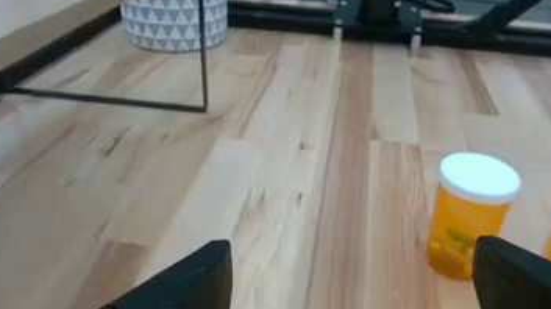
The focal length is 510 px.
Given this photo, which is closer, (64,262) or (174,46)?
(64,262)

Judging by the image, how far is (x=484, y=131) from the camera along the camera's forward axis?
472 millimetres

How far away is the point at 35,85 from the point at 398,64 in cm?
40.9

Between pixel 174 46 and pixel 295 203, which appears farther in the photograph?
pixel 174 46

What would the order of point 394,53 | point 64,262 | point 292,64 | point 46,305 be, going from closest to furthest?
point 46,305 < point 64,262 < point 292,64 < point 394,53

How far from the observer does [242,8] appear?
747 mm

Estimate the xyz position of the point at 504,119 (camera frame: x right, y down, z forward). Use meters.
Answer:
(0.232, -0.035, 0.498)

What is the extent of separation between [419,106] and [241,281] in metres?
0.306

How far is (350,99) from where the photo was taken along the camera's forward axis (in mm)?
527

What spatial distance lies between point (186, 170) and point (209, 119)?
0.303 feet

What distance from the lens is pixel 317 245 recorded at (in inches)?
12.75

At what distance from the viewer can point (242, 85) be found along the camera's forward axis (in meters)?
0.550

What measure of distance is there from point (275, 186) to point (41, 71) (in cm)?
33.0

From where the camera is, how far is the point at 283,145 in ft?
1.432

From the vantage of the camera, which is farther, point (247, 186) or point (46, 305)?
point (247, 186)

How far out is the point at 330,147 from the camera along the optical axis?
436 mm

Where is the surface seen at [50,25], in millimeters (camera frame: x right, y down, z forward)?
(-102, -58, 238)

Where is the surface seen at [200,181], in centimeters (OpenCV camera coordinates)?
(-5.6, 2.1, 38.4)

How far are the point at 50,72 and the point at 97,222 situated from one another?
283mm

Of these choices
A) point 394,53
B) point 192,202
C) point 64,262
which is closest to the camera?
point 64,262

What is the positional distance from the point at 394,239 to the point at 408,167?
0.096 metres

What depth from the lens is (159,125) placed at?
1.513ft

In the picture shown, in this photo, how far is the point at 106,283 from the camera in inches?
11.47
